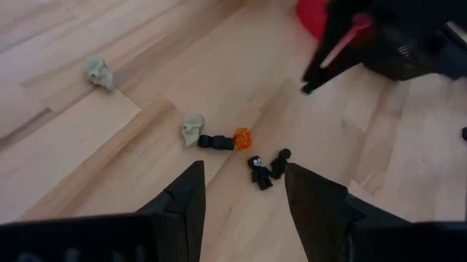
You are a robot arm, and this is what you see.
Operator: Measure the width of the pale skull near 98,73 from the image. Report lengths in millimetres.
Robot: 21
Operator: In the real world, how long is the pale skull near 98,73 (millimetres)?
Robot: 30
